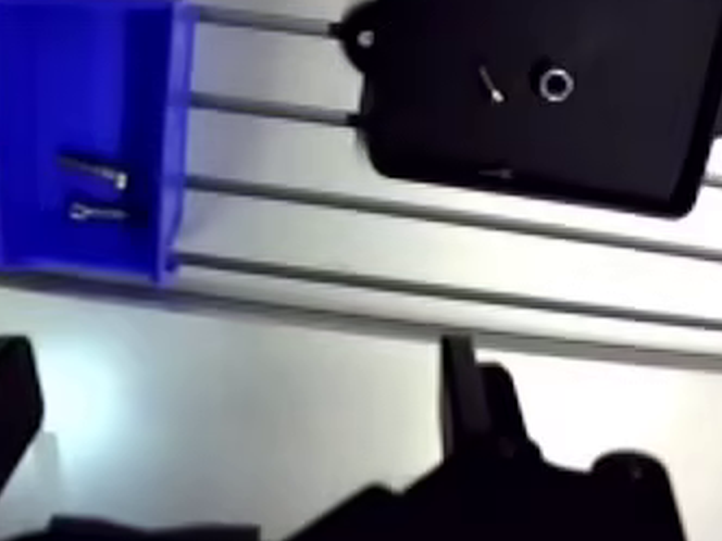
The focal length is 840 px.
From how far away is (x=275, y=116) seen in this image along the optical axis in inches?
18.48

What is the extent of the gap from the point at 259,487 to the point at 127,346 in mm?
139

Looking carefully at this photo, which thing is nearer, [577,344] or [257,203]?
[257,203]

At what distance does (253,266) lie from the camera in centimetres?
51.1

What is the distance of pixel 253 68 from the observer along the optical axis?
0.455 m

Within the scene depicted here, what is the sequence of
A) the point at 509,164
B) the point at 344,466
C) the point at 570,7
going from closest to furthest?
the point at 570,7 < the point at 509,164 < the point at 344,466

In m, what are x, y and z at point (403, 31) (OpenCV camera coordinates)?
(0.023, -0.129, 0.439)

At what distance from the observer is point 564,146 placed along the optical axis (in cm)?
46.9

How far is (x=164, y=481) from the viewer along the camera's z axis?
566 mm

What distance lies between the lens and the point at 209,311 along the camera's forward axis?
20.11 inches

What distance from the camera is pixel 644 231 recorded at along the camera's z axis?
501mm

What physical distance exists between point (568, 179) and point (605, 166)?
0.024 meters

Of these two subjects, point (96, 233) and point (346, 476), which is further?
point (346, 476)

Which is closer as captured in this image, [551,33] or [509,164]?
[551,33]

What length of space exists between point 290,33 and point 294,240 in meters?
0.124

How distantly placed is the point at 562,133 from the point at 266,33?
0.580 ft

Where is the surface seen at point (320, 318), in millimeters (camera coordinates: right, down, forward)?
(-25, 30, 520)

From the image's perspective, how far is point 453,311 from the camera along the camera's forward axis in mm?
520

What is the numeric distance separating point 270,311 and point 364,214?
8.6 centimetres

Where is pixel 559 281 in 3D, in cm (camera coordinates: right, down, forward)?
(12.5, 0.7, 51.5)

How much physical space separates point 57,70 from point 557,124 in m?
0.289

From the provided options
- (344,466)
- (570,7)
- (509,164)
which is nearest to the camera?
(570,7)

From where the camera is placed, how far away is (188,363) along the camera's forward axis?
52.4 centimetres
